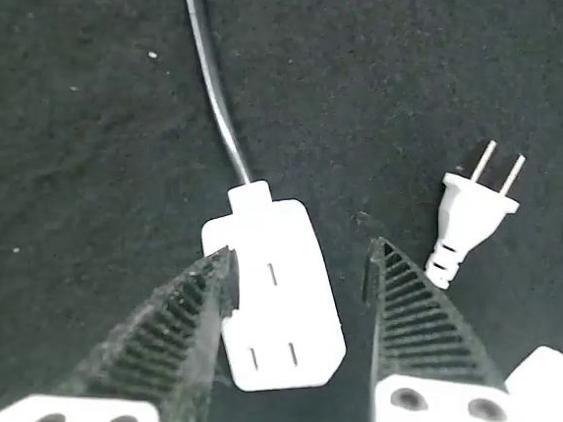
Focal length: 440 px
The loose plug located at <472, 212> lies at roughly 15 cm from the camera.
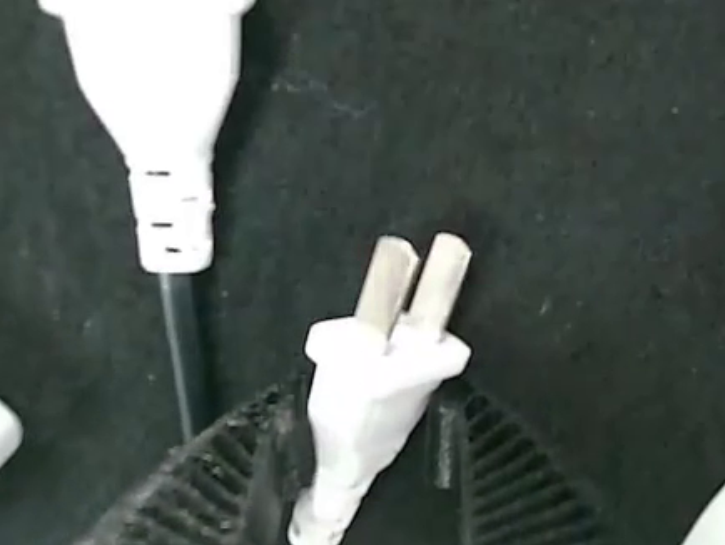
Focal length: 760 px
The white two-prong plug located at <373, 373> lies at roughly 11 cm from the camera.
